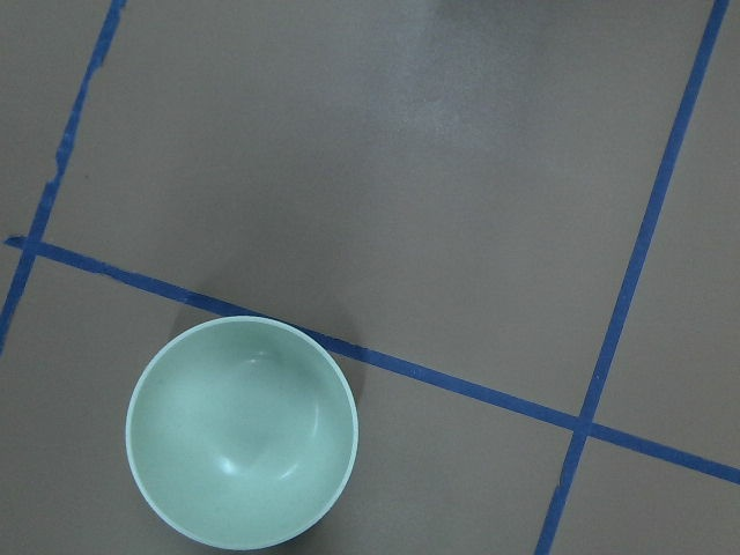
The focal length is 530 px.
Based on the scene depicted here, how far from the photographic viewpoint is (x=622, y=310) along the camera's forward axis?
1.229 feet

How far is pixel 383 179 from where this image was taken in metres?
0.373

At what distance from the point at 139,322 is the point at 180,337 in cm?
6.9

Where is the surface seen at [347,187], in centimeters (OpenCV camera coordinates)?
(-1.7, -6.1, 37.3)

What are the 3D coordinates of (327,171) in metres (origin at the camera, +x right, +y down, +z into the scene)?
(-0.030, -0.073, 0.373)

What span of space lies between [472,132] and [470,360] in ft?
0.523

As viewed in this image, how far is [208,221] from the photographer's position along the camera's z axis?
0.370 metres

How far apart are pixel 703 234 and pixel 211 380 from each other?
0.355m

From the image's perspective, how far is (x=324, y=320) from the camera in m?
0.370

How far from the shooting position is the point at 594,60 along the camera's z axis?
37.9 cm

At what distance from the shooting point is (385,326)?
0.371 metres

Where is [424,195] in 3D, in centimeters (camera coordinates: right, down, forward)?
(3.7, -5.6, 37.4)

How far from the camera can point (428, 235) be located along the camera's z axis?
37.3 centimetres

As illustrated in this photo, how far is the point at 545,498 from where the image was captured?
370mm

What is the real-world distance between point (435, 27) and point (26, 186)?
306mm

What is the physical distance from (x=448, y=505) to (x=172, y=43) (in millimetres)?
374

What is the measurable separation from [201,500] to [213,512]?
0.011m

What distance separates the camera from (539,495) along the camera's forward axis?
37.0cm
